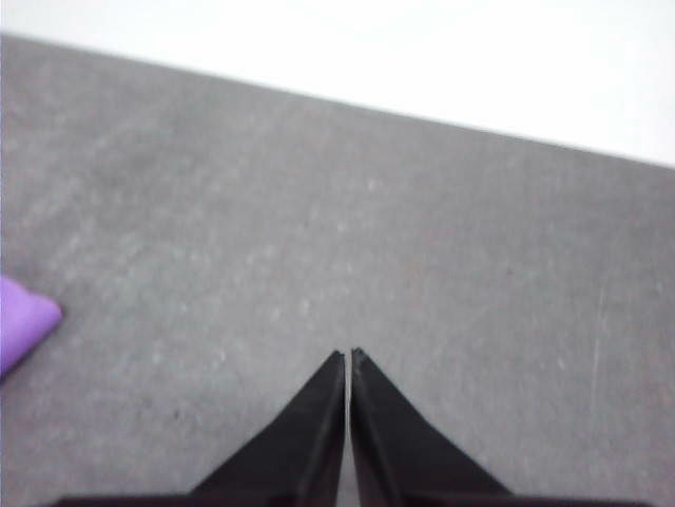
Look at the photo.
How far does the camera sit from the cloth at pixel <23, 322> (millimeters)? 382 mm
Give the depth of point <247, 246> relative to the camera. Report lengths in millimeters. 502 mm
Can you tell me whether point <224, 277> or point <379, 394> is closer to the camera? point <379, 394>
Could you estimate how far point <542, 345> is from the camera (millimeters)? 444 mm
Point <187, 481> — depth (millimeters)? 333 mm
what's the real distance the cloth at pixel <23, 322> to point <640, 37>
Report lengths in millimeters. 733 mm
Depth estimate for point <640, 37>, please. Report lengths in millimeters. 594 mm
